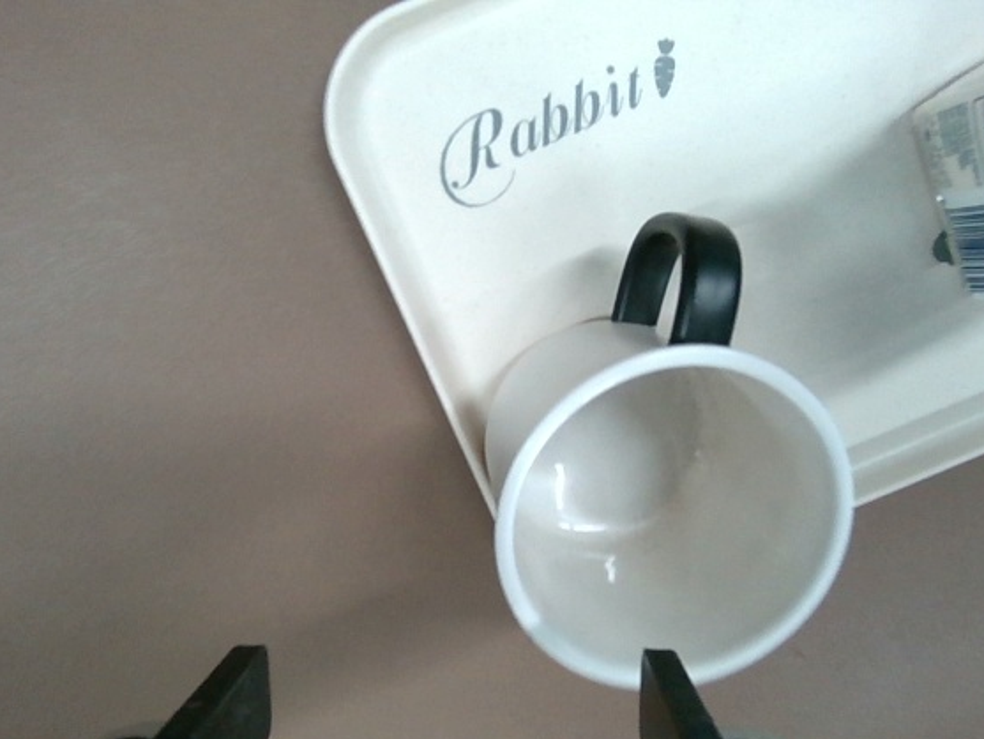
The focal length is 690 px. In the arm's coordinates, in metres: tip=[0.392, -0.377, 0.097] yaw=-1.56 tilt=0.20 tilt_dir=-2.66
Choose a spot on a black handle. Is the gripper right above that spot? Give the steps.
Black handle: pixel (712, 264)
Going straight down, the gripper lands at: (444, 523)
Offset right in the picture ≈ 0.069 m
Offset up in the picture ≈ 0.097 m
Picture right, in the arm's axes = (cos(yaw), sin(yaw)) = (cos(-1.56), sin(-1.56)) = (0.011, -1.000)
Picture up, in the arm's axes = (-sin(yaw), cos(yaw)) = (1.000, 0.011)
Move = offset right · picture right + offset up · picture up = 0.069 · (0.011, -1.000) + 0.097 · (1.000, 0.011) = (0.098, -0.068) m
New position = tip + move = (0.392, -0.377) + (0.098, -0.068) = (0.490, -0.445) m
Distance to move = √(0.098² + (-0.068)²) = 0.119 m
Lined up (within 0.02 m)? 0.119 ≥ 0.02, so no
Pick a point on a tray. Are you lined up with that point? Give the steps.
Tray: pixel (509, 137)
Going straight down, the gripper lands at: (444, 523)
Offset right in the picture ≈ 0.026 m
Offset up in the picture ≈ 0.138 m
Picture right, in the arm's axes = (cos(yaw), sin(yaw)) = (cos(-1.56), sin(-1.56)) = (0.011, -1.000)
Picture up, in the arm's axes = (-sin(yaw), cos(yaw)) = (1.000, 0.011)
Move = offset right · picture right + offset up · picture up = 0.026 · (0.011, -1.000) + 0.138 · (1.000, 0.011) = (0.138, -0.024) m
New position = tip + move = (0.392, -0.377) + (0.138, -0.024) = (0.530, -0.401) m
Distance to move = √(0.138² + (-0.024)²) = 0.140 m
Lined up (within 0.02 m)? 0.140 ≥ 0.02, so no
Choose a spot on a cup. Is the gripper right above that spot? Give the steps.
Cup: pixel (673, 478)
Going straight down, the gripper lands at: (444, 523)
Offset right in the picture ≈ 0.089 m
Offset up in the picture ≈ 0.015 m
Picture right, in the arm's axes = (cos(yaw), sin(yaw)) = (cos(-1.56), sin(-1.56)) = (0.011, -1.000)
Picture up, in the arm's axes = (-sin(yaw), cos(yaw)) = (1.000, 0.011)
Move = offset right · picture right + offset up · picture up = 0.089 · (0.011, -1.000) + 0.015 · (1.000, 0.011) = (0.016, -0.089) m
New position = tip + move = (0.392, -0.377) + (0.016, -0.089) = (0.408, -0.466) m
Distance to move = √(0.016² + (-0.089)²) = 0.090 m
Lined up (within 0.02 m)? 0.090 ≥ 0.02, so no
